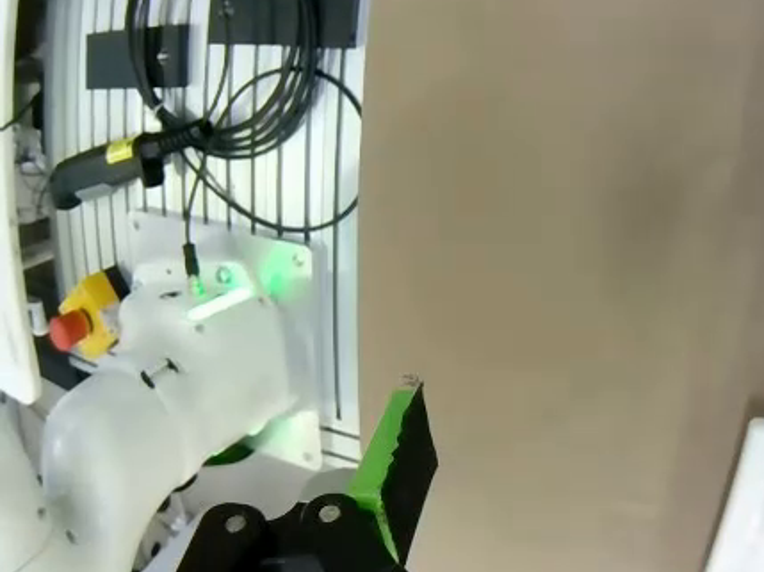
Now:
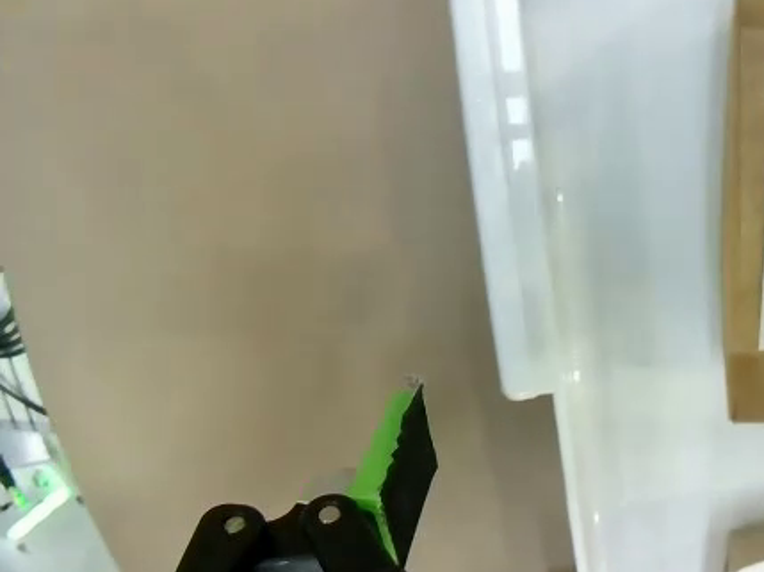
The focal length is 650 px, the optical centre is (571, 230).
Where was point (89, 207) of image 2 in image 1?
[490, 44]
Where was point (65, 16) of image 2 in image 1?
out of view
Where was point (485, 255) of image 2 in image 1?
out of view
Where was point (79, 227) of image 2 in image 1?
[472, 56]
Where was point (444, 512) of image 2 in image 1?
[696, 335]
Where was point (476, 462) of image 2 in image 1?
[736, 299]
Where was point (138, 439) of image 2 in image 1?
[453, 233]
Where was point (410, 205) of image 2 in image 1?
[757, 112]
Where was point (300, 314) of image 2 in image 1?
[651, 164]
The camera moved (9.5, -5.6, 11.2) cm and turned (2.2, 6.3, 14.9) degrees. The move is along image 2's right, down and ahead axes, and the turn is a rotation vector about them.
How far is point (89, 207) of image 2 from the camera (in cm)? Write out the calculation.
Match in image 1: (490, 44)
Lens distortion: too large to triangulate
Estimated depth ≈ 21.2 cm
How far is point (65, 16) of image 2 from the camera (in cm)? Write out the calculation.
Match in image 1: out of view, so can't triangulate
Estimated depth ≈ 19.4 cm
